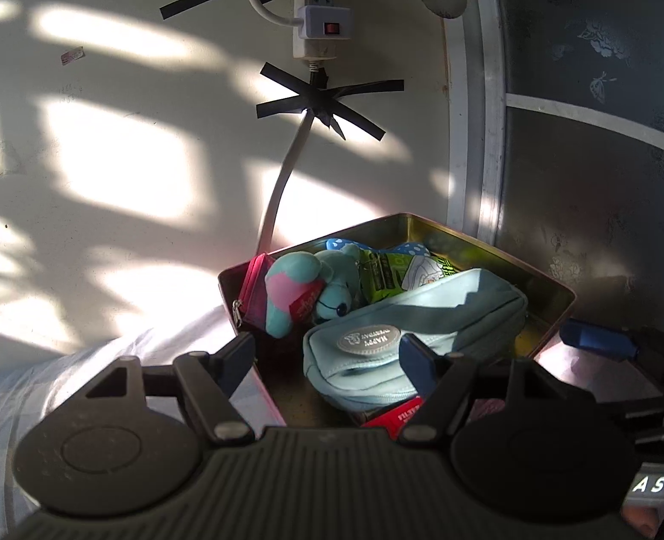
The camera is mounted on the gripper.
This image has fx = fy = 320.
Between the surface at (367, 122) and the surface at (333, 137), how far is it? 0.059 m
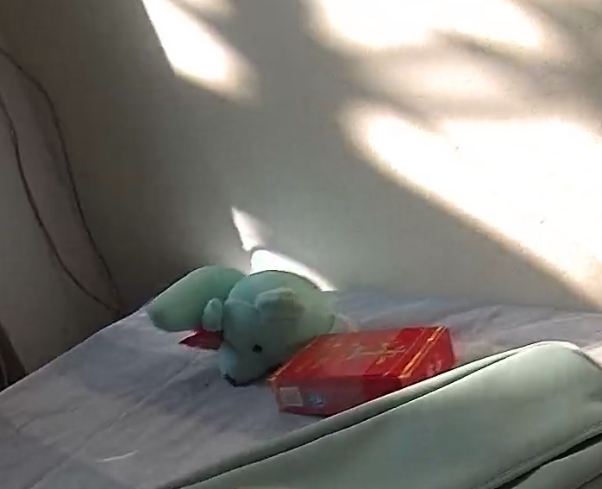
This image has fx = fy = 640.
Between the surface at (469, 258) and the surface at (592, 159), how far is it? 0.116 m
